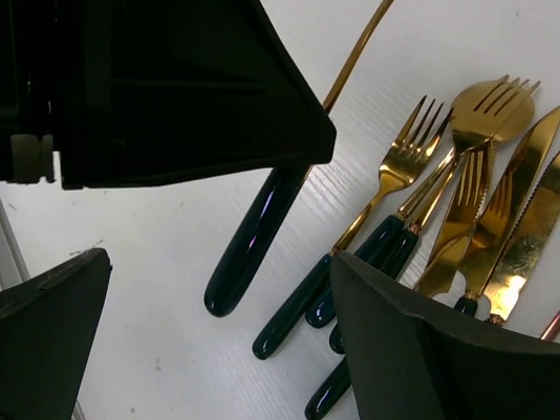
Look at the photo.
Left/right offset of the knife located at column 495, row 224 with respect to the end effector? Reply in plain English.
The left/right displacement of the knife located at column 495, row 224 relative to the tool tip is 14.7 cm right.

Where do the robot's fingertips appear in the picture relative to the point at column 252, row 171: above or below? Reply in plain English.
The robot's fingertips appear below the point at column 252, row 171 in the picture.

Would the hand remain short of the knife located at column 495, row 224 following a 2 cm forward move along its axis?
yep

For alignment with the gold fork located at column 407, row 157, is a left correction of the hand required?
nope

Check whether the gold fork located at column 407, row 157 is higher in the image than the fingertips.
Yep.

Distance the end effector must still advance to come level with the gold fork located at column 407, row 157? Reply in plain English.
Looking down the gripper's axis, the fingertips are behind the gold fork located at column 407, row 157 by 10.3 cm.

